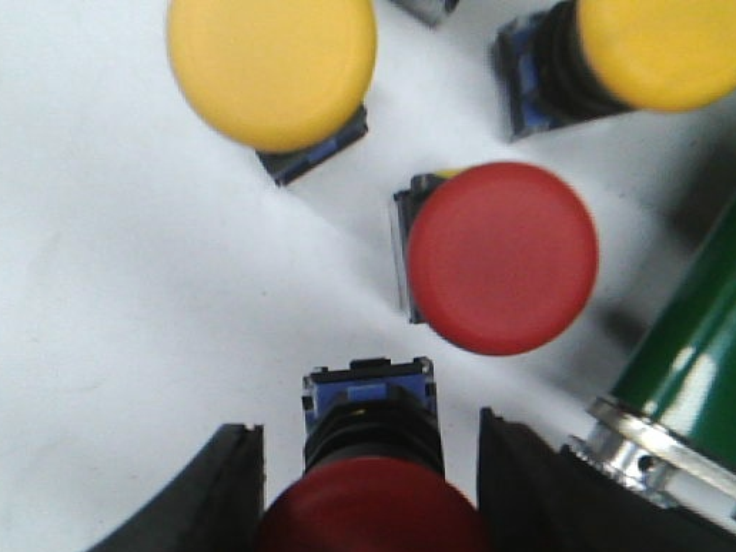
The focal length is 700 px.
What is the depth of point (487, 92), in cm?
20.7
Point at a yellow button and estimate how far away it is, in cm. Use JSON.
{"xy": [274, 72], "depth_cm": 12.9}
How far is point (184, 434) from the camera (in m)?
0.21
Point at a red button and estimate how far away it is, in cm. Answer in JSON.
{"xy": [502, 253], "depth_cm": 13.7}
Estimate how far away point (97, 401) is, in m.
0.21
